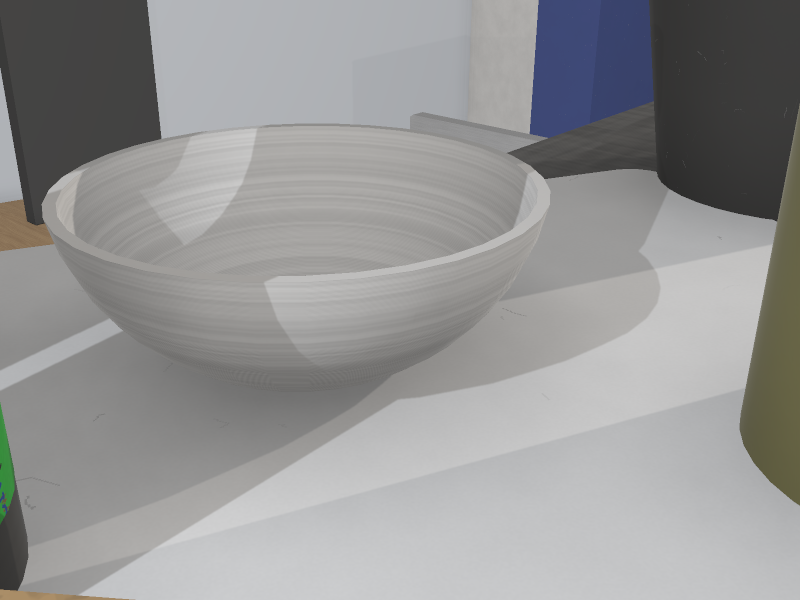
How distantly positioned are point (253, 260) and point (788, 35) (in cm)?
18.5

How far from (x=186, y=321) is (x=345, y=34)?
11.627 ft

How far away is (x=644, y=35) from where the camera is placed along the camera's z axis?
7.823 ft

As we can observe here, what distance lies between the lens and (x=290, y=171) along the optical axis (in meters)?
0.28

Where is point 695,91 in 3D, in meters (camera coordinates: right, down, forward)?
(0.106, -0.075, 0.327)

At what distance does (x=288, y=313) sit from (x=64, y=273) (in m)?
0.14

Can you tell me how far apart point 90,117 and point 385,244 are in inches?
112.72

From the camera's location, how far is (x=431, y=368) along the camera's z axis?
8.96 inches

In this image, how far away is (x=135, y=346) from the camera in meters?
0.24

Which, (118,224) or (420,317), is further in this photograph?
(118,224)

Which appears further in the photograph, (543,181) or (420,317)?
(543,181)

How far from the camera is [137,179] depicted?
0.25m

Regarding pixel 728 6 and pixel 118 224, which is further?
pixel 728 6

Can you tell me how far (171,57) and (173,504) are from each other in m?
3.25

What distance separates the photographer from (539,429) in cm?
20.3

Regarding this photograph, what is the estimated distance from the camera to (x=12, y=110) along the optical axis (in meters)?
2.73

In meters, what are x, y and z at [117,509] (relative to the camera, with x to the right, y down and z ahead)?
(-0.054, 0.040, 0.176)

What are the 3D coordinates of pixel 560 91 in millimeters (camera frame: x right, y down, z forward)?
(408, -530, 2320)

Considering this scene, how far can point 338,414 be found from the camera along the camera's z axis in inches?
8.19

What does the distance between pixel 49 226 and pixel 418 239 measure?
0.11m

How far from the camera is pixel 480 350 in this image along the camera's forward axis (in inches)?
9.31

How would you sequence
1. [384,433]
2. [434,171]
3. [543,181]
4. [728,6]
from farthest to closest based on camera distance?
[728,6] > [434,171] > [543,181] > [384,433]

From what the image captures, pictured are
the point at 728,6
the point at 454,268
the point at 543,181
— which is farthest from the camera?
the point at 728,6
